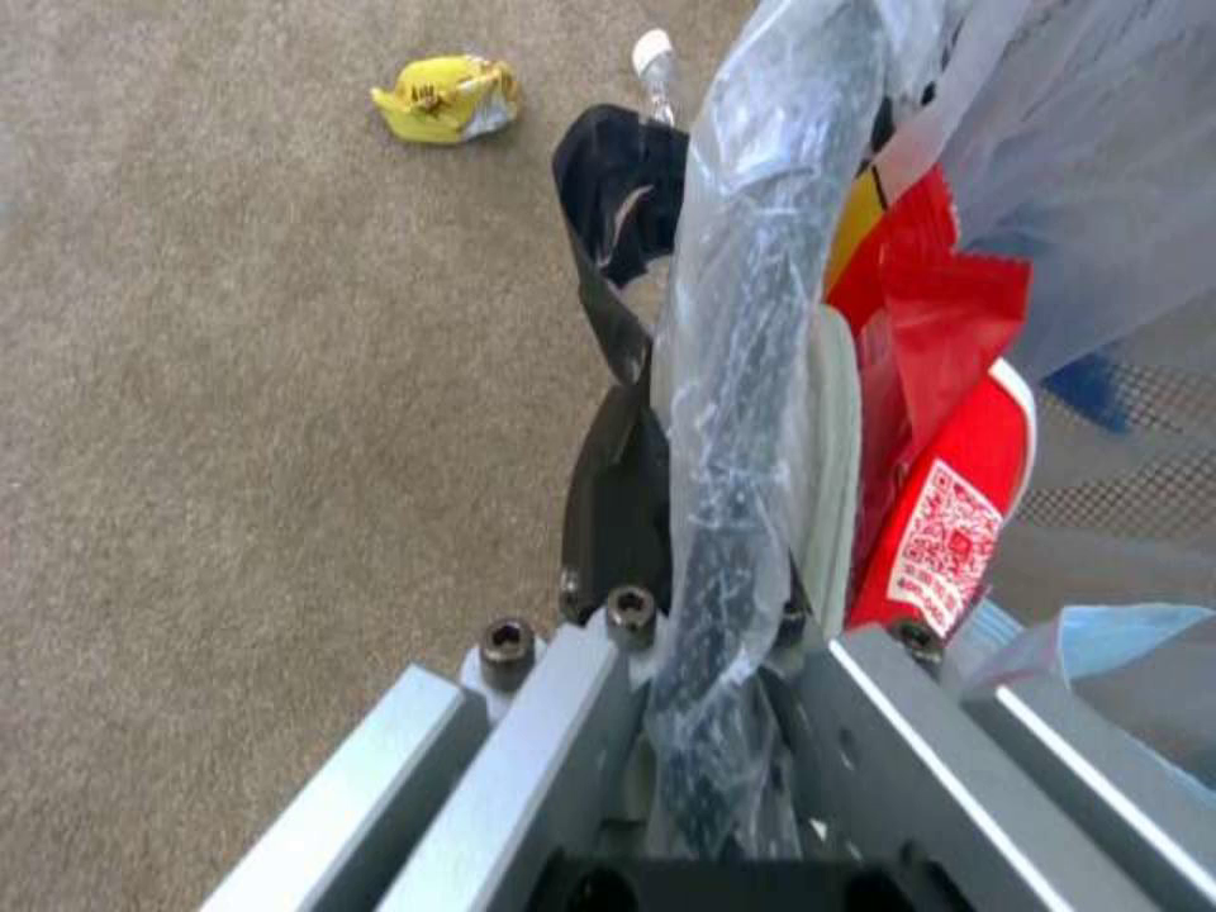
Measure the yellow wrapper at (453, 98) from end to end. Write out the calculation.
True size: about 9.4 cm
Opposite edges: (381, 111), (520, 88)
Size in the image = sqrt((520 - 381)^2 + (111 - 88)^2) = 141 px
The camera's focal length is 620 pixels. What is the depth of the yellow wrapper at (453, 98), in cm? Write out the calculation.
Distance = focal length * true size / size in the image = 620 * 9.4 / 141 = 41.3 cm
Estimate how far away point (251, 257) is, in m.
0.384
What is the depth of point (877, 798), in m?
0.081
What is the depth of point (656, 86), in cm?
47.1
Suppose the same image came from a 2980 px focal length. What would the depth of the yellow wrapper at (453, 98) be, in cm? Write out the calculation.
Distance = focal length * true size / size in the image = 2980 * 9.4 / 141 = 198.7 cm
